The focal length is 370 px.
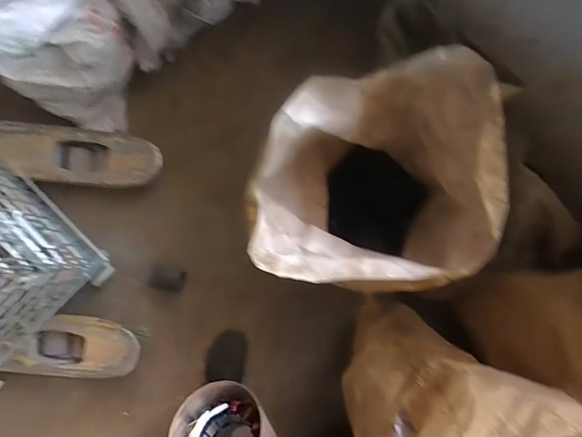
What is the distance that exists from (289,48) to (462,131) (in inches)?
30.90

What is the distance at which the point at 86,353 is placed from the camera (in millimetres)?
1007

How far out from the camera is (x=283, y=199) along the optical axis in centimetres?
77.0

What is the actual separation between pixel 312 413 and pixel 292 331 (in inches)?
8.82

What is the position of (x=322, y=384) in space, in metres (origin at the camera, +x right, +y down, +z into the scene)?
(0.085, 0.453, 1.016)

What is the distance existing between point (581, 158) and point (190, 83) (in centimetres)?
115.9

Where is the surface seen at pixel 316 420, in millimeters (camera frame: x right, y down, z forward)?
(69, 540, 998)

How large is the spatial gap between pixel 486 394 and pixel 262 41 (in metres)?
1.10

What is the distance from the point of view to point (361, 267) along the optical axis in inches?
21.02

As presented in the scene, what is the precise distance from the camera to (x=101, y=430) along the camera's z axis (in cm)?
113.4

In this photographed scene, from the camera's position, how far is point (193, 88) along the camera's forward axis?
1204 millimetres

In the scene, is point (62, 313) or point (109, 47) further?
point (62, 313)

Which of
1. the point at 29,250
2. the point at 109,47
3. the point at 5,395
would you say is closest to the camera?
the point at 29,250

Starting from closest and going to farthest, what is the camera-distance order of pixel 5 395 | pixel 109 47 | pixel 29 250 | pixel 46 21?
pixel 29 250 < pixel 46 21 < pixel 109 47 < pixel 5 395

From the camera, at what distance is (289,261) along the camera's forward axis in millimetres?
584

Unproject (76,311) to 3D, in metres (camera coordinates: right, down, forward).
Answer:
(-0.620, 0.269, 1.080)

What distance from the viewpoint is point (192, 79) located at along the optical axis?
1.20 metres

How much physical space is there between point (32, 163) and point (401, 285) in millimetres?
1032

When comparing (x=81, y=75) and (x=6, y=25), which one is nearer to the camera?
(x=6, y=25)

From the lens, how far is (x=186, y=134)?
1.22 metres

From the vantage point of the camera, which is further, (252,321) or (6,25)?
(252,321)

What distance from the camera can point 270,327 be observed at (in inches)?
44.80

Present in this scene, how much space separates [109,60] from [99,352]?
2.487 feet
